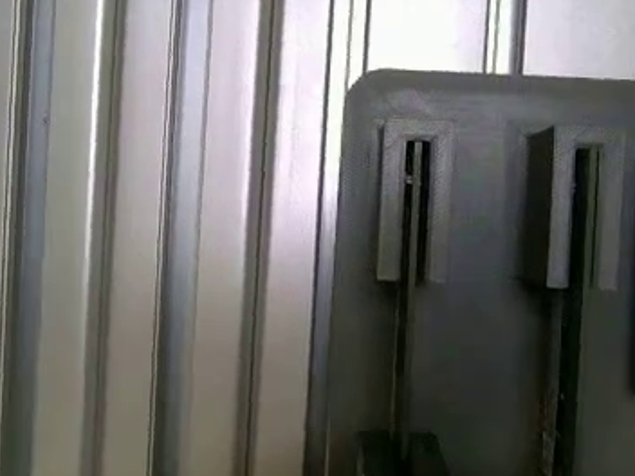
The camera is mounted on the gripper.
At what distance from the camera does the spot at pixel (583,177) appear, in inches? 6.0 in
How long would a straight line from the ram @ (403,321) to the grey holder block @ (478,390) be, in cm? 2.6 cm
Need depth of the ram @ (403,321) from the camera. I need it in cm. 17.0 cm
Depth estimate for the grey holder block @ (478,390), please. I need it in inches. 6.8 in
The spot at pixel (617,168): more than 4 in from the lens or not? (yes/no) yes
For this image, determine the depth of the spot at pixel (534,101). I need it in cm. 17.1 cm
